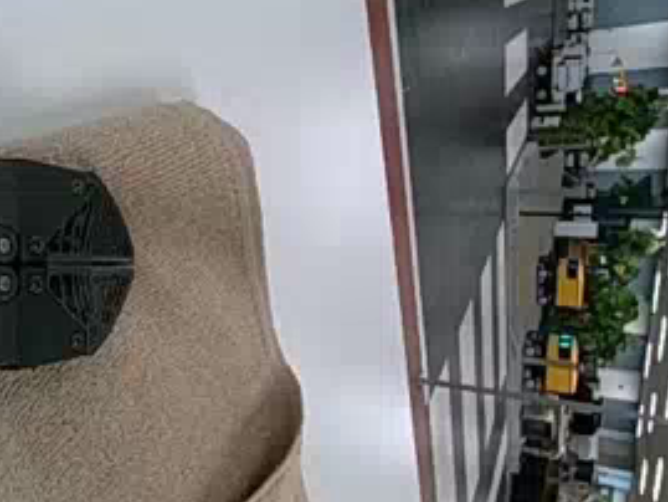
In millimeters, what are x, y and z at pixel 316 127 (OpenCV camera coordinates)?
(-12, -82, 361)

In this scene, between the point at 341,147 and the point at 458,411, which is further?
the point at 458,411

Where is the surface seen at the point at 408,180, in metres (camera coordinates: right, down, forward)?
(0.442, -0.422, 3.259)

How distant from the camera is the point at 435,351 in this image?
400.5 cm

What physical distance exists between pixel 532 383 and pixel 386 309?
27.263 ft

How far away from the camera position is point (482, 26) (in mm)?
4984

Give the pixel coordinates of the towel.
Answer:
(157, 441)

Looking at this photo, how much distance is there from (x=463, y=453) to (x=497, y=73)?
387.4cm

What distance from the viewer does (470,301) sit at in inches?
197.43

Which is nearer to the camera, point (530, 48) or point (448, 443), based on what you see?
point (448, 443)

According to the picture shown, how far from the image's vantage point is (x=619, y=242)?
1162.5 cm

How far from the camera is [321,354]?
38.7cm

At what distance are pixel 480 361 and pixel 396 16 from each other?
3716mm

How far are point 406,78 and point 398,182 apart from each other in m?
0.610

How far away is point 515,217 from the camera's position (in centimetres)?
685.4

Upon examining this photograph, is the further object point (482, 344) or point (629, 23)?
point (629, 23)

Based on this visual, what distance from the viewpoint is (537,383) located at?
7996 millimetres

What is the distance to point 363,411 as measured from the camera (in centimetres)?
46.1
